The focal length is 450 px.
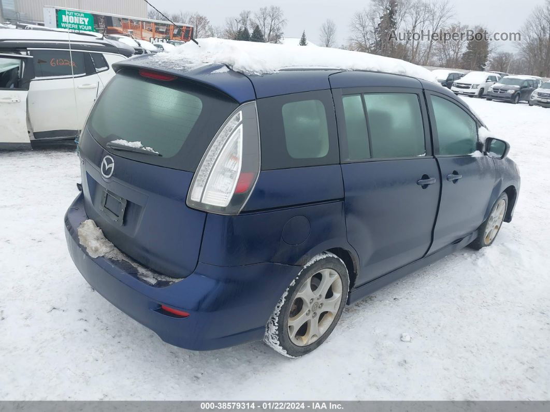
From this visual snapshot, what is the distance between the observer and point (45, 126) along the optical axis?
22.1ft

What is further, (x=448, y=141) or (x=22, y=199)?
(x=22, y=199)

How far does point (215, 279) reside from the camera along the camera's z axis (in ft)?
7.21

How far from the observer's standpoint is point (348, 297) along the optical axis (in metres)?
3.02

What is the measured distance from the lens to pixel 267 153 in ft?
7.60

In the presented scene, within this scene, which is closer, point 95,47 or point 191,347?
point 191,347

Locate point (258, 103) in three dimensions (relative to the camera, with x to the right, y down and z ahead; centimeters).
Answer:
(-9, -54, 234)

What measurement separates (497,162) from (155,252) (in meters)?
3.42

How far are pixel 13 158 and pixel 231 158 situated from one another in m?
5.63

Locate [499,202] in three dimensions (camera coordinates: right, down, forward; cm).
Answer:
(233, -4, 464)

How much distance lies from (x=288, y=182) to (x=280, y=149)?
18cm

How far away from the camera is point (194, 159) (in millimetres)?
2256

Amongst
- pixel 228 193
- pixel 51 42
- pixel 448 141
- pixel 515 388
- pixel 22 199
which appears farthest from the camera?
pixel 51 42

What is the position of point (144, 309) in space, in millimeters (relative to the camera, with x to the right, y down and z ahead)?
(-682, 537, 2324)

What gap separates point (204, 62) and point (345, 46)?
2333 inches

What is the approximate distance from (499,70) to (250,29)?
1574 inches

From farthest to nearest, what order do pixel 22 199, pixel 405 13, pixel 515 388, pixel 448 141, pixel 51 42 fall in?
pixel 405 13, pixel 51 42, pixel 22 199, pixel 448 141, pixel 515 388

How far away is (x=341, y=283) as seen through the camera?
9.35ft

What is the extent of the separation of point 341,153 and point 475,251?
2736mm

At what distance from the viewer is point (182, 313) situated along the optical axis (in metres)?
2.23

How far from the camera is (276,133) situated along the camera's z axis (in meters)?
2.38

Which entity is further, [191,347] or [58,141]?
[58,141]

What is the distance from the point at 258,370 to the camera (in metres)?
2.66
